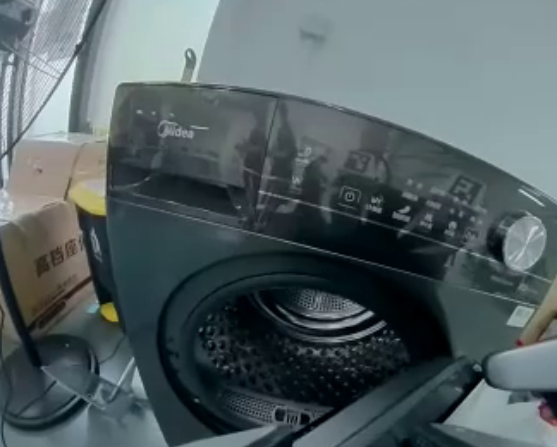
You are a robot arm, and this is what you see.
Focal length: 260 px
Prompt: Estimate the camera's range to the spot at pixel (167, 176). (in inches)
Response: 11.5 in

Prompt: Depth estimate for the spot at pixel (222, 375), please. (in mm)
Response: 460 mm

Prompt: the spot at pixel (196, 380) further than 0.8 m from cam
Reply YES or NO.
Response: NO

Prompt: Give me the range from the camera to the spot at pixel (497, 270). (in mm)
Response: 225 mm

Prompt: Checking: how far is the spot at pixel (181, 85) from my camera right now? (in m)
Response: 0.272 m

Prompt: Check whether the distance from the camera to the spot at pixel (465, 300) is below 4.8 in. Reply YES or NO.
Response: NO

